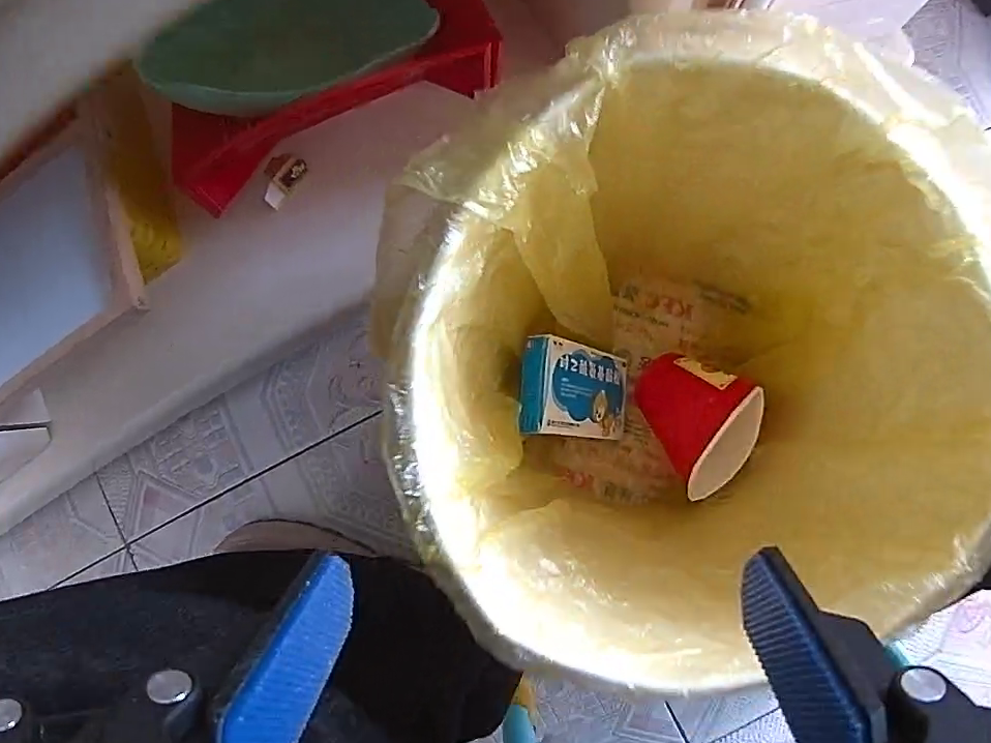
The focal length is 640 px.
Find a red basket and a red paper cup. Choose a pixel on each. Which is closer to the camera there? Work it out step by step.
Red basket: pixel (463, 2), depth ≈ 33.0 cm
Red paper cup: pixel (698, 425), depth ≈ 41.8 cm
Comparison: 33.0 < 41.8
Closer to the camera: red basket
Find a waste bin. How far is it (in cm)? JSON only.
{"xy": [947, 275], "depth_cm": 22.2}
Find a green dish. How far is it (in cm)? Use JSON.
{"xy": [290, 27], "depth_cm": 36.7}
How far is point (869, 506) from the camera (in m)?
0.29
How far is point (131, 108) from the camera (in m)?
0.34
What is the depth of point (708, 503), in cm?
42.8
